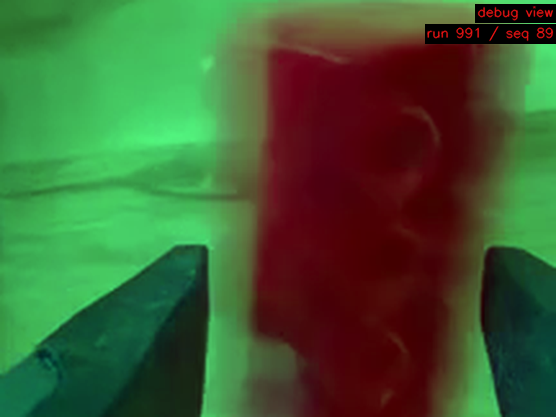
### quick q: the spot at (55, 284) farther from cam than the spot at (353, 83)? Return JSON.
{"answer": true}

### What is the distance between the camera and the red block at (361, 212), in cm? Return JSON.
{"answer_cm": 11.7}

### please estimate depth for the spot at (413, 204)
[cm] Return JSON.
{"answer_cm": 11.7}

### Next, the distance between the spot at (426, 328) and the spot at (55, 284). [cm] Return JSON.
{"answer_cm": 7.6}

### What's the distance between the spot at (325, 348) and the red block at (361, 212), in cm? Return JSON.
{"answer_cm": 2.2}

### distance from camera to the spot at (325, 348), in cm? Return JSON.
{"answer_cm": 12.5}

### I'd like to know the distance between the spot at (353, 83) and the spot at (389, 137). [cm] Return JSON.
{"answer_cm": 0.9}

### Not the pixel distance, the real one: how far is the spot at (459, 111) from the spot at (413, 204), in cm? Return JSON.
{"answer_cm": 1.4}

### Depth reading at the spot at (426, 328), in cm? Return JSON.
{"answer_cm": 12.4}

